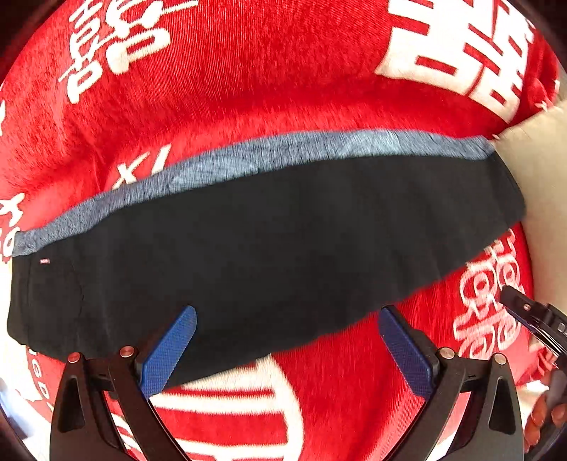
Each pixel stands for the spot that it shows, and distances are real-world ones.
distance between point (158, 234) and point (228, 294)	0.08 m
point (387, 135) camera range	0.22 m
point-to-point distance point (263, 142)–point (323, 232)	0.10 m
